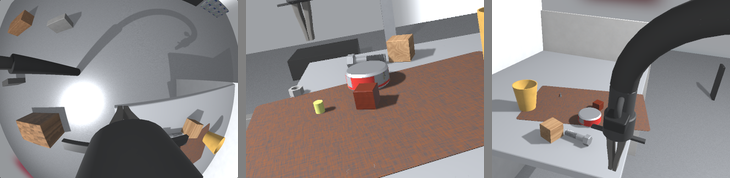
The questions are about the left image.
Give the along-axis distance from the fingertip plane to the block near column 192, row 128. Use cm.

2.1cm

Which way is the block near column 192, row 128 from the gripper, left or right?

right

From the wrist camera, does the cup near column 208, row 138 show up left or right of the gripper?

right

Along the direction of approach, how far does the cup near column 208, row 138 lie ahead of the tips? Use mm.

32mm

